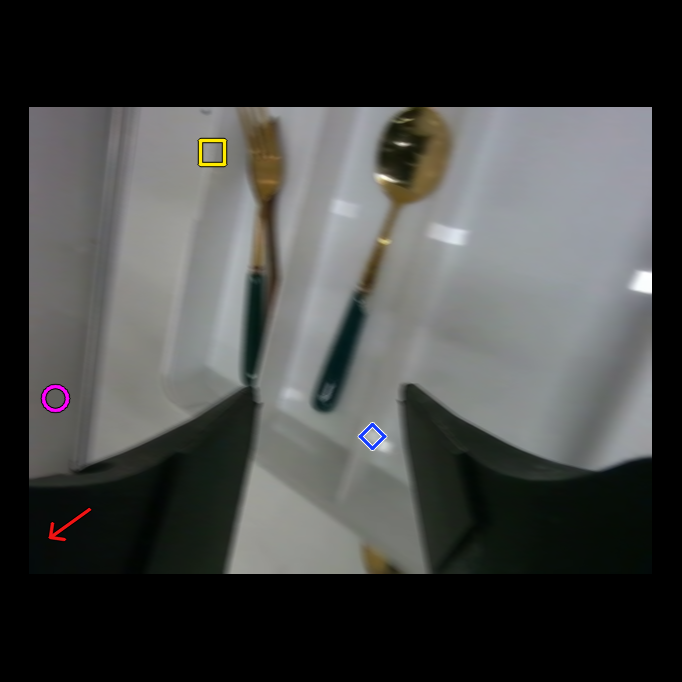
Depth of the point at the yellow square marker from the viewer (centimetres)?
25.2

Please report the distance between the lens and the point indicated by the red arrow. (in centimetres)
5.0

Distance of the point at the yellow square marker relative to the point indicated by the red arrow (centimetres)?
25.7

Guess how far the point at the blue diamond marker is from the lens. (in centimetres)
24.1

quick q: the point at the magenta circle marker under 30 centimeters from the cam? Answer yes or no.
No.

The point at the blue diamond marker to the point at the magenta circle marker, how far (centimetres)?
49.2

